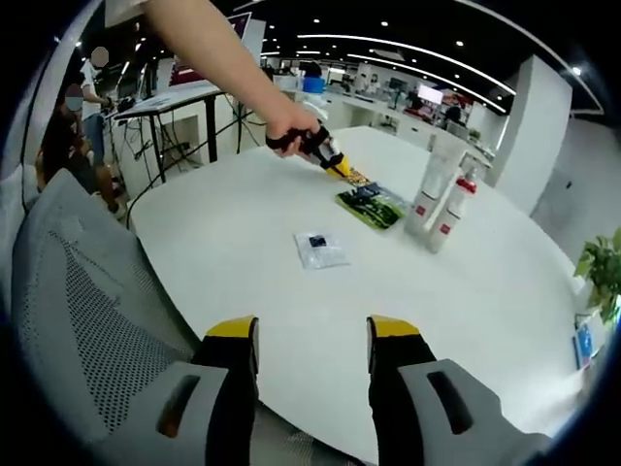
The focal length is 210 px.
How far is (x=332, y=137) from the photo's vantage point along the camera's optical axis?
0.38 m

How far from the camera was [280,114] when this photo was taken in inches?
11.70

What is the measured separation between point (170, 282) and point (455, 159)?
0.44 meters

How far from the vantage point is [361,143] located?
72.8 cm

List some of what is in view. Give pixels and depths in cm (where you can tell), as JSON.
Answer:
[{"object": "potted plant", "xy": [604, 272]}, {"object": "green sachet", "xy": [371, 205], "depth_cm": 38.4}, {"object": "grey mesh chair", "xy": [78, 320]}, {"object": "gold sachet", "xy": [355, 179], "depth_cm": 46.1}, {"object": "dark label", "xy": [317, 241], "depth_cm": 29.8}]

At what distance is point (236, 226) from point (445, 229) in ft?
1.08

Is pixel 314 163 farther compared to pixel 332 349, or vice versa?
pixel 314 163

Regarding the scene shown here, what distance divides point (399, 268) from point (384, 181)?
11.35 inches

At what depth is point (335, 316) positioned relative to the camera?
214mm

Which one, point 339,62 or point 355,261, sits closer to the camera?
point 355,261

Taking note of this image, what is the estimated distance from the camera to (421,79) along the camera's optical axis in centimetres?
382.5

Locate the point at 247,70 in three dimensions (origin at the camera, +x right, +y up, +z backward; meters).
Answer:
(-0.093, 0.231, -0.220)

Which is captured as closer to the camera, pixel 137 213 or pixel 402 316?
pixel 402 316

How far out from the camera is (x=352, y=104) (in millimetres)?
2356

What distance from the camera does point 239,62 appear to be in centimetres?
20.5

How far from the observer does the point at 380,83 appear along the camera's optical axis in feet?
13.96

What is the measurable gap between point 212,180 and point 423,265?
43.1cm

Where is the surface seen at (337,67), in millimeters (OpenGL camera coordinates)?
(667, 4376, -4243)
